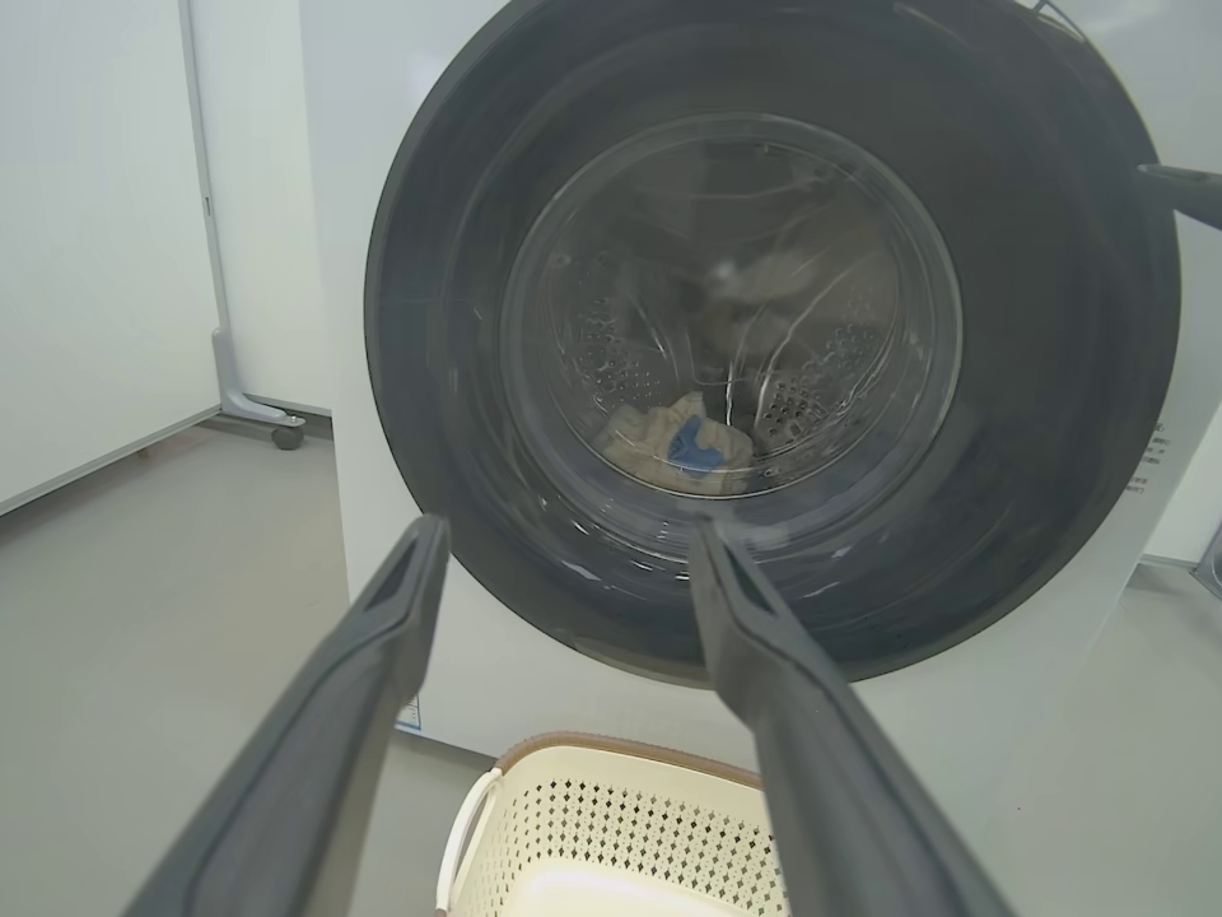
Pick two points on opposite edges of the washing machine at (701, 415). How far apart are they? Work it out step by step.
Actual size ≈ 59.3 cm
Edges: (335, 415), (1209, 415)
Size in the image = 1209 - 335 = 874 px
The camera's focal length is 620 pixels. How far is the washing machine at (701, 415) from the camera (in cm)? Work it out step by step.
Distance = focal length · actual size / size in the image = 620 · 59.3 / 874 = 42.1 cm
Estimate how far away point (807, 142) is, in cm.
35.9
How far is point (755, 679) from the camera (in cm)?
8.0
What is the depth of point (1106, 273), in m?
0.308
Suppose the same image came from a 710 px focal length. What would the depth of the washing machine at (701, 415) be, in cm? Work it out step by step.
Distance = focal length · actual size / size in the image = 710 · 59.3 / 874 = 48.2 cm
